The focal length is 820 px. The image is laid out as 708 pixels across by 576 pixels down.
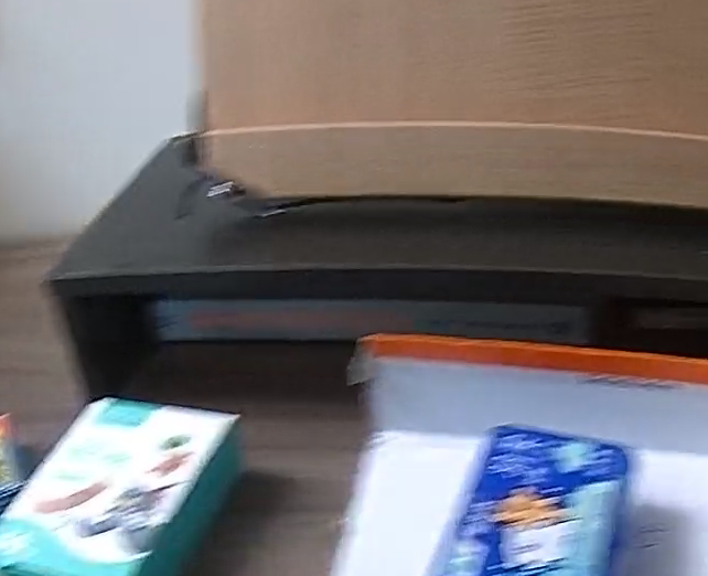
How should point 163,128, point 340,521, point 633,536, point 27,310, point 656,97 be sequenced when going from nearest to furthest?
point 633,536 → point 340,521 → point 656,97 → point 27,310 → point 163,128

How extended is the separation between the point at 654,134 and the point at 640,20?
0.185 ft

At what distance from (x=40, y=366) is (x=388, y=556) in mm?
246

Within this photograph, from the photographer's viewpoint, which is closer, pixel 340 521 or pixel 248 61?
pixel 340 521

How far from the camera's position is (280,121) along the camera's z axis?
0.399 meters

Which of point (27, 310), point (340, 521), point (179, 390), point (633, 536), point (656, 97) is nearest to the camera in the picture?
point (633, 536)

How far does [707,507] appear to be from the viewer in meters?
0.305

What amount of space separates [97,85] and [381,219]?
27.2 centimetres

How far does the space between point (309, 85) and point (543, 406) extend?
18.7 centimetres

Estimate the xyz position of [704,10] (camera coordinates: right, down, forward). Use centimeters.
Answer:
(16.1, -14.1, 35.5)

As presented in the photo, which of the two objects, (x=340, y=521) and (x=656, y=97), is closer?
(x=340, y=521)

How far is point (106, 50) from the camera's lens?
53.5 cm

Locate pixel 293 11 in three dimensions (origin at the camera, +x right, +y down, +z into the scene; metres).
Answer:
(-0.029, -0.136, 0.385)

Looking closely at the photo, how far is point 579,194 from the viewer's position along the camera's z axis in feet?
1.223

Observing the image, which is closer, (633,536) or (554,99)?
(633,536)

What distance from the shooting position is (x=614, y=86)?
0.372m

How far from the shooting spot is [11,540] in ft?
0.926

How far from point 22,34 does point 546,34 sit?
0.364 meters

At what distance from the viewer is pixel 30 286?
1.750 feet

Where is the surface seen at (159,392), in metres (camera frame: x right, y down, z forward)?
(-0.099, 0.051, 0.409)

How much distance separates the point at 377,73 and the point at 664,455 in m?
0.218

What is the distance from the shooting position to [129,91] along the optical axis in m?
0.547

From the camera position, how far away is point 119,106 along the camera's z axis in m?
0.554
